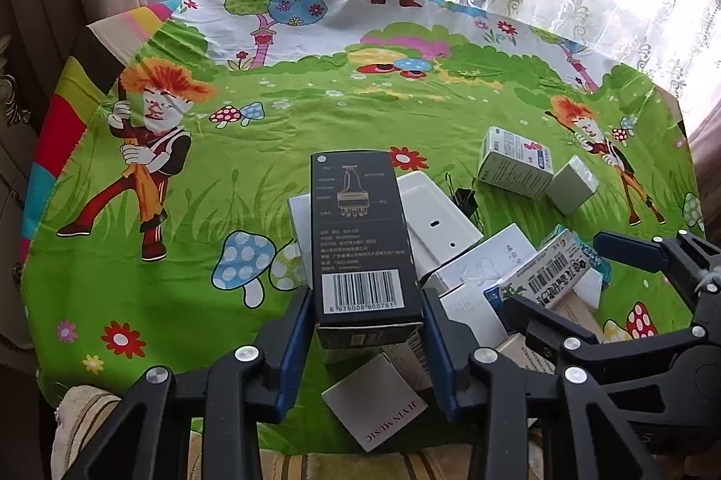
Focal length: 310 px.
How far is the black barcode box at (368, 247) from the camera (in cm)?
11.9
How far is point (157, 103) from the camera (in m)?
0.29
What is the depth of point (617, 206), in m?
0.30
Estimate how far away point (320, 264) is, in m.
0.11
